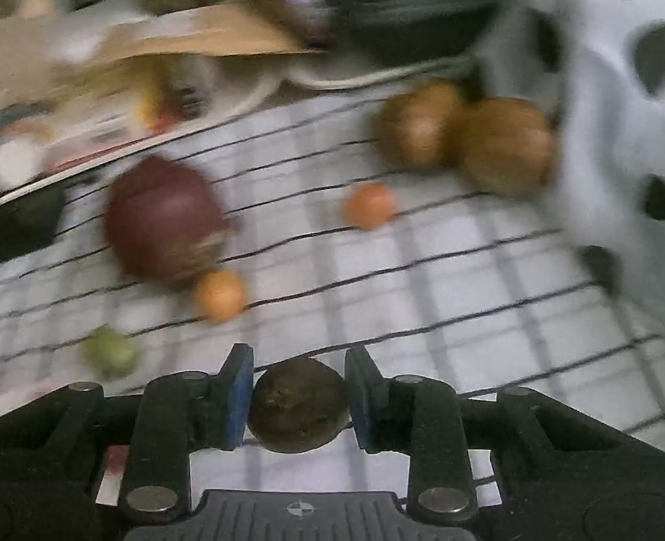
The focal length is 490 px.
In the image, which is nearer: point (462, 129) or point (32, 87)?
point (462, 129)

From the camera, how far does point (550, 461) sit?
0.067 meters

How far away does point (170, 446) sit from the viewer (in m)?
0.071

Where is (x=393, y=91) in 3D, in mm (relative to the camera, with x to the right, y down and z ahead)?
(49, -137, 366)

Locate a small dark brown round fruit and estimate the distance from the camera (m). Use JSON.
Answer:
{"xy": [300, 413], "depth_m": 0.126}

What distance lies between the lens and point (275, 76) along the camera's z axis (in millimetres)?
410

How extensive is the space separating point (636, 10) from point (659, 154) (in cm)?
9.2

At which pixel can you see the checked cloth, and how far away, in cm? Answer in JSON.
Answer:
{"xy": [472, 280], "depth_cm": 24.9}

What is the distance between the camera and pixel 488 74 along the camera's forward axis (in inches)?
12.44

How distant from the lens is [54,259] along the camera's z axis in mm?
344

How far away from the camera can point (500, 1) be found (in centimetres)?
30.7

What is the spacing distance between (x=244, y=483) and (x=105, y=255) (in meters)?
0.203

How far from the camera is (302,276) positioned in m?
0.277

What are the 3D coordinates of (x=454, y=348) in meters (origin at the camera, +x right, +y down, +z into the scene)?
(0.058, 0.037, 0.228)

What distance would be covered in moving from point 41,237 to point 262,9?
0.283 metres

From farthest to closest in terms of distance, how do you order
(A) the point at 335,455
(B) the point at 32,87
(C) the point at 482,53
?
(B) the point at 32,87, (C) the point at 482,53, (A) the point at 335,455

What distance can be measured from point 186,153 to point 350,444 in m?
0.273

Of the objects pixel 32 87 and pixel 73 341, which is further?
pixel 32 87

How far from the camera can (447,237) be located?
0.271 metres
